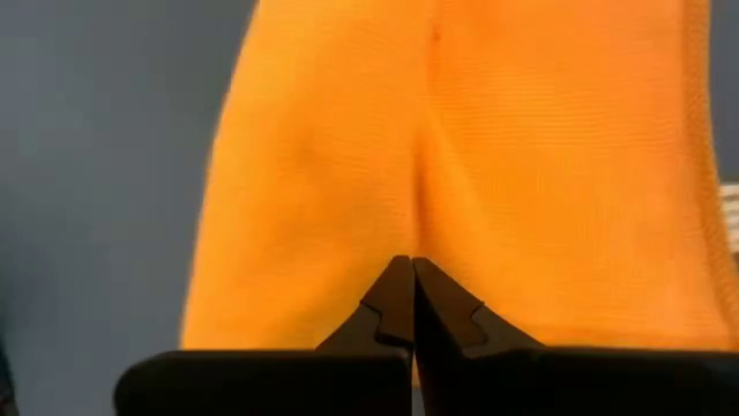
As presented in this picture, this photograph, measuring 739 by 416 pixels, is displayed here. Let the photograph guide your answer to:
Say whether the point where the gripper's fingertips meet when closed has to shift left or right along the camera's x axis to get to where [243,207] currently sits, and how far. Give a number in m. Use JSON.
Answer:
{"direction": "left", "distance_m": 0.054}

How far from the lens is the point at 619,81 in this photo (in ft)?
0.380

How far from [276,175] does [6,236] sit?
14.8cm

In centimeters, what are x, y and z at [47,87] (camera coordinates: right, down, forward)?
(-17.7, -6.7, 20.2)

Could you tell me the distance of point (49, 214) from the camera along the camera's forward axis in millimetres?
173

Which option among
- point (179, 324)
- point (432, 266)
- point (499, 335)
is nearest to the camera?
point (499, 335)

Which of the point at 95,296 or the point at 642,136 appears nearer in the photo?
the point at 642,136

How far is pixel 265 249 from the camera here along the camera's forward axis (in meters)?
0.125

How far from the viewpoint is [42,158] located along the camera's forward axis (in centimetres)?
18.6

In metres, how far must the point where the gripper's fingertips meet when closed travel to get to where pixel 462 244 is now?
0.021

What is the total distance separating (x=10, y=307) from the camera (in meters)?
0.161

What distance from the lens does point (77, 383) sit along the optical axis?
14.5cm

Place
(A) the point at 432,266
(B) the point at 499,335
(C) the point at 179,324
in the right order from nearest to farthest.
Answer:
1. (B) the point at 499,335
2. (A) the point at 432,266
3. (C) the point at 179,324

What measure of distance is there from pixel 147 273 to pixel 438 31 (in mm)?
147

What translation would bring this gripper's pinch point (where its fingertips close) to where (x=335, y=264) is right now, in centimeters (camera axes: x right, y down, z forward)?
(-2.2, -0.1, 1.4)

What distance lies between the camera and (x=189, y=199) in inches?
6.33

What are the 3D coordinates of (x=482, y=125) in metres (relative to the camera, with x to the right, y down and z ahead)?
(0.036, -0.027, 0.122)

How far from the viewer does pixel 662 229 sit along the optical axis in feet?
0.354

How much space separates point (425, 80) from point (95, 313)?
160 millimetres

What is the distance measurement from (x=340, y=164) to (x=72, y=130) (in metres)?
0.157

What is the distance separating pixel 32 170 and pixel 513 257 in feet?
0.739

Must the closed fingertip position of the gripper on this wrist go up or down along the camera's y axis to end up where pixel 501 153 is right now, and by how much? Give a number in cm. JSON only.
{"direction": "up", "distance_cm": 3.7}

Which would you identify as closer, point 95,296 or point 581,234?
point 581,234

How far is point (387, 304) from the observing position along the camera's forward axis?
7.4cm

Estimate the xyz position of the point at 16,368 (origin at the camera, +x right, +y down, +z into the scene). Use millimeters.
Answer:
(-145, 65, 152)

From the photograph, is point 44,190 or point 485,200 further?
point 44,190
